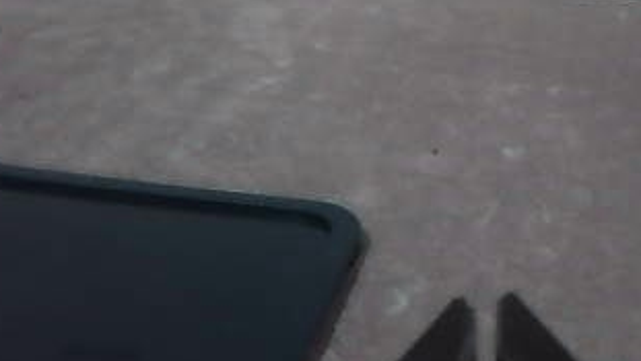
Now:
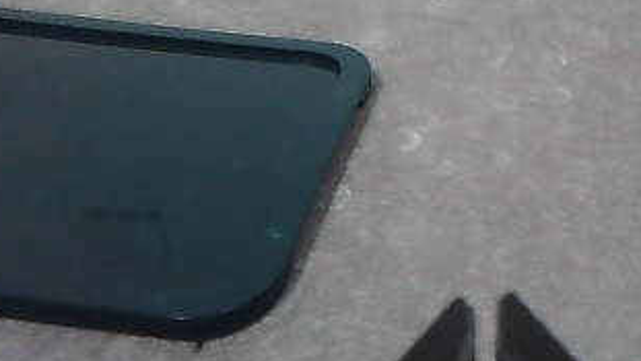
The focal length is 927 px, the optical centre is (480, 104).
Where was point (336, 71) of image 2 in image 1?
[326, 230]
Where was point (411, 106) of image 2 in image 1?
[398, 266]
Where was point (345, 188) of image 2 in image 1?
[331, 353]
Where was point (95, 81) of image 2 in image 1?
[91, 240]
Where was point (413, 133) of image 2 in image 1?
[399, 294]
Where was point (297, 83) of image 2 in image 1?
[288, 243]
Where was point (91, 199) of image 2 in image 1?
out of view
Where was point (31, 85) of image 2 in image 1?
[28, 244]
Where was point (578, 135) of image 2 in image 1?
[561, 298]
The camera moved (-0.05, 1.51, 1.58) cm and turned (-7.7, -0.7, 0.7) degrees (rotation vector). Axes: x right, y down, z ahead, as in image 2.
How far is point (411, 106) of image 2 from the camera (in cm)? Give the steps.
Same point in image 1: (398, 266)
Lens distortion: small
Without the rotation = (398, 266) rotated by (7.7, 0.7, -0.7) degrees = (412, 141)
Parallax in y = 141 − 106 = 35 px
Pixels from centre = 141 − 104 = 37 px
Depth = (focal length × move down − pixels from centre × move ahead) / parallax = (927 × 1.51 − 37 × 1.58) / 35 = (1399.77 − 58.46) / 35 = 1341.31 / 35 = 38.3 cm
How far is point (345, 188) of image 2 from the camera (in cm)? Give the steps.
Same point in image 1: (331, 353)
Lens distortion: small
Without the rotation = (331, 353) rotated by (7.7, 0.7, -0.7) degrees = (349, 225)
Parallax in y = 225 − 188 = 37 px
Pixels from centre = 225 − 104 = 121 px
Depth = (focal length × move down − pixels from centre × move ahead) / parallax = (927 × 1.51 − 121 × 1.58) / 37 = (1399.77 − 191.18) / 37 = 1208.59 / 37 = 32.7 cm
